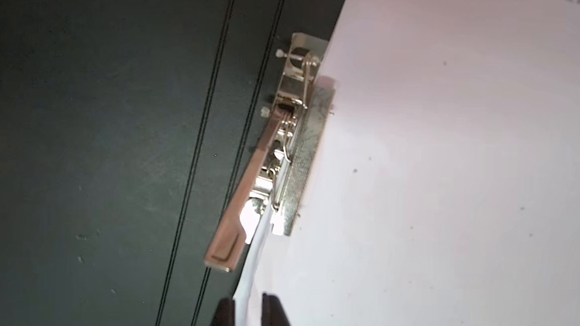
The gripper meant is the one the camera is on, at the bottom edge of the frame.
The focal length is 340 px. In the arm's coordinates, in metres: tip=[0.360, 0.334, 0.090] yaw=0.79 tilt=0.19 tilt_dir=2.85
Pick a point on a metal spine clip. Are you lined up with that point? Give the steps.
Metal spine clip: at (264, 203)
Going straight down, the gripper lands at: (255, 189)
Gap right in the picture: about 0.005 m
Gap up in the picture: about -0.006 m
Picture right, in the arm's axes = (cos(yaw), sin(yaw)) = (cos(0.79), sin(0.79)) = (0.704, 0.710)
Picture up, in the arm's axes = (-sin(yaw), cos(yaw)) = (-0.710, 0.704)
Move = gap right * picture right + gap up * picture up = 0.005 * (0.704, 0.710) + (-0.006) * (-0.710, 0.704) = (0.008, -0.001) m
New position = tip + move = (0.360, 0.334) + (0.008, -0.001) = (0.368, 0.333) m
Length of the move = sqrt(0.008^2 + (-0.001)^2) = 0.008 m
Lined up (within 0.02 m)? 0.008 < 0.02, so yes
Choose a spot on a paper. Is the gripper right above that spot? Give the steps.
Paper: at (516, 236)
Going straight down, the gripper lands at: (255, 189)
Gap right in the picture: about 0.127 m
Gap up in the picture: about -0.019 m
Picture right, in the arm's axes = (cos(yaw), sin(yaw)) = (cos(0.79), sin(0.79)) = (0.704, 0.710)
Picture up, in the arm's axes = (-sin(yaw), cos(yaw)) = (-0.710, 0.704)
Move = gap right * picture right + gap up * picture up = 0.127 * (0.704, 0.710) + (-0.019) * (-0.710, 0.704) = (0.103, 0.077) m
New position = tip + move = (0.360, 0.334) + (0.103, 0.077) = (0.463, 0.411) m
Length of the move = sqrt(0.103^2 + 0.077^2) = 0.129 m
Lined up (within 0.02 m)? 0.129 >= 0.02, so no
